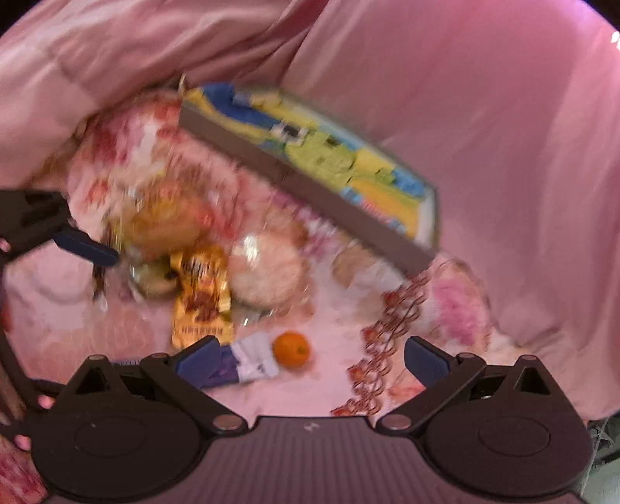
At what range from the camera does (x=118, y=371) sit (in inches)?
2.89

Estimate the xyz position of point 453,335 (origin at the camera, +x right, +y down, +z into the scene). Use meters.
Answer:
(0.163, 0.076, 0.303)

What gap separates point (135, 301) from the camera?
0.235 metres

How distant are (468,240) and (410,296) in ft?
0.895

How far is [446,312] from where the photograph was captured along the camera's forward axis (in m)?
0.306

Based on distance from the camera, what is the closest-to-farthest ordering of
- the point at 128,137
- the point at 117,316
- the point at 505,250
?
the point at 117,316 → the point at 128,137 → the point at 505,250

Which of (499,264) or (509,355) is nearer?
(509,355)

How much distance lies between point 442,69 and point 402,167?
7.71 inches

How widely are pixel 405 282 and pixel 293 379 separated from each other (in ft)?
0.510

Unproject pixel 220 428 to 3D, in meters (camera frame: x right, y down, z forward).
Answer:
(-0.020, 0.034, 0.053)

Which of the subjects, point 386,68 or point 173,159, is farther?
point 386,68

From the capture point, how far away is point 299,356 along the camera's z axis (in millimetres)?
254

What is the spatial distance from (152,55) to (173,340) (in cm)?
36.1

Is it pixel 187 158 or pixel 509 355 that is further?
pixel 509 355

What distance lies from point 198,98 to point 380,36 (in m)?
0.294

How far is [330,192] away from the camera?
0.274m

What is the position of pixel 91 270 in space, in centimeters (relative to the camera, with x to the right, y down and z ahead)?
(-22.2, 0.0, 22.4)

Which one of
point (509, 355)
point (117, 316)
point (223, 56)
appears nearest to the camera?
point (117, 316)

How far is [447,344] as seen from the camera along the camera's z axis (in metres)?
0.305

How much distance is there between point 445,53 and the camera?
329 millimetres

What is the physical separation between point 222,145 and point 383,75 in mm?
296

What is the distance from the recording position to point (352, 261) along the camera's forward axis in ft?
0.983

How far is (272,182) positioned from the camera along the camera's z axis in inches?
11.88
